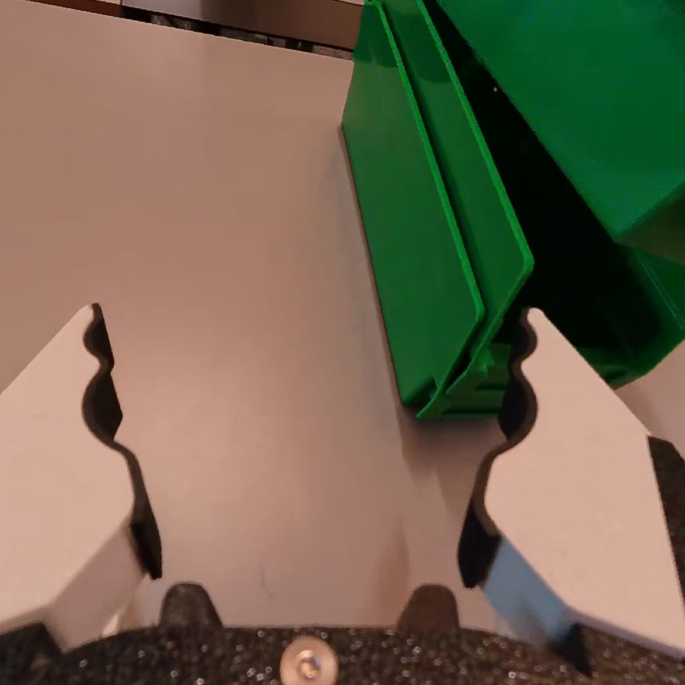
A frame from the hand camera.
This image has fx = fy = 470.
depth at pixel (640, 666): 5.6 centimeters
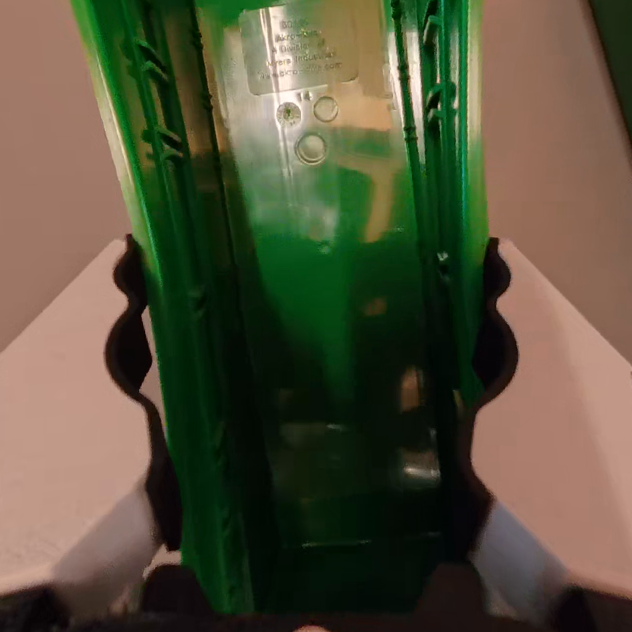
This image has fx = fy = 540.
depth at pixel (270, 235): 20.2 centimeters
